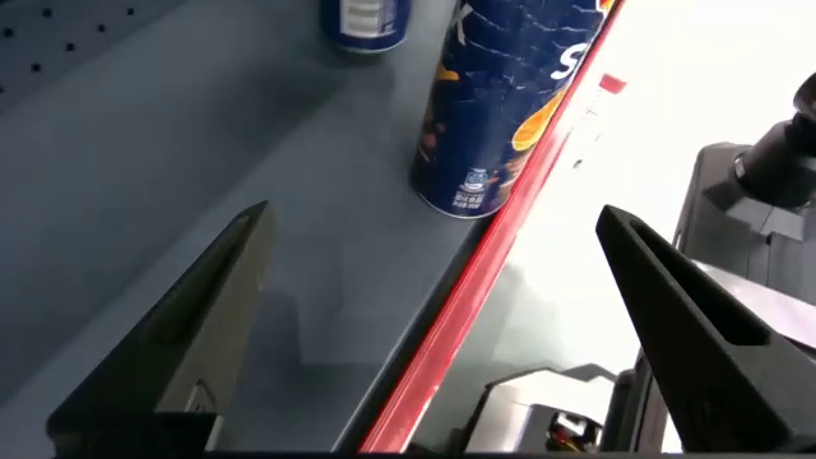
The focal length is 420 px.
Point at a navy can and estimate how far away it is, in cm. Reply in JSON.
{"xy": [364, 24], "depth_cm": 27.5}
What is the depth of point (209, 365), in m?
0.08
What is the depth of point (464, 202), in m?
0.26
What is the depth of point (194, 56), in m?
0.30
